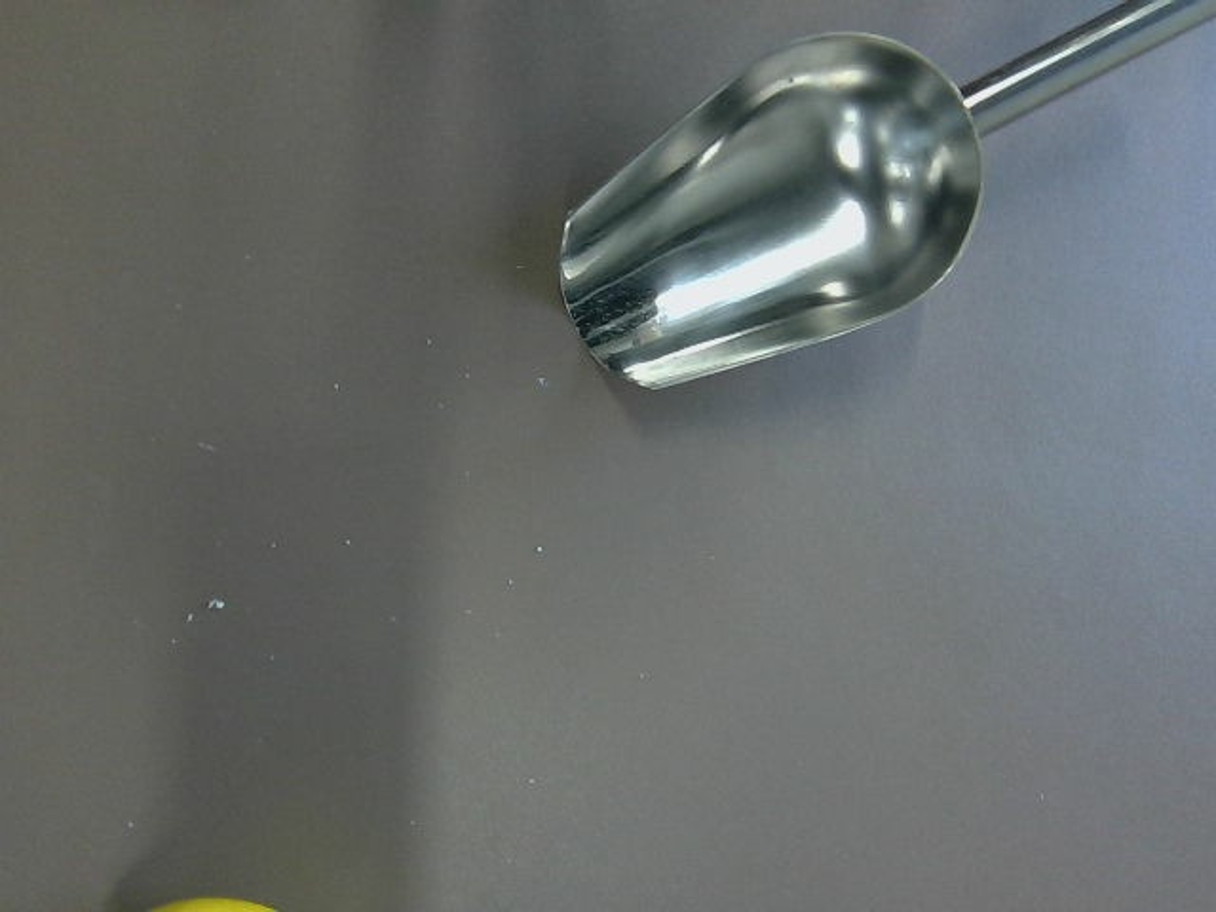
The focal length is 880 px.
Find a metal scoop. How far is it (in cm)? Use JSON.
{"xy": [779, 211], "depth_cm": 31.1}
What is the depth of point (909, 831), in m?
0.34
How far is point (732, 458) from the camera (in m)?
0.34
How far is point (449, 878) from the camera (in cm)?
33.0
